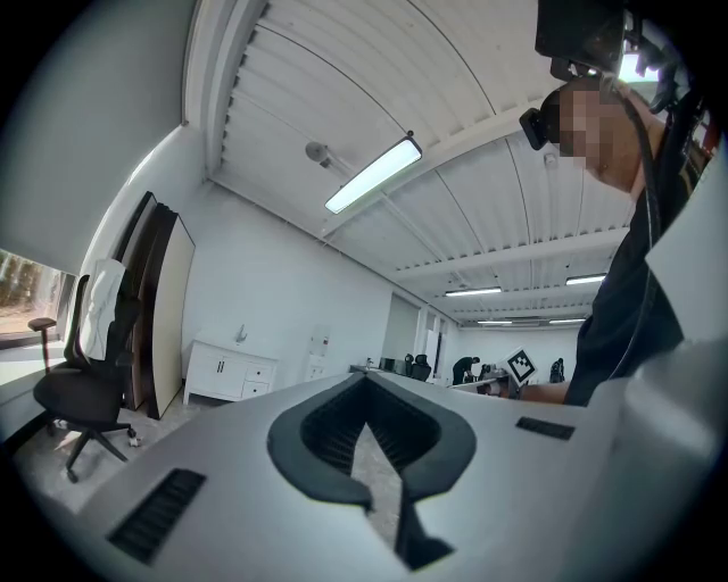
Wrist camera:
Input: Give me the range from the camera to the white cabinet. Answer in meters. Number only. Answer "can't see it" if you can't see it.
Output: 1.53
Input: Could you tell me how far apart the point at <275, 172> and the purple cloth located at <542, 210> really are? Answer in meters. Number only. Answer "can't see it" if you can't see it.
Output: can't see it
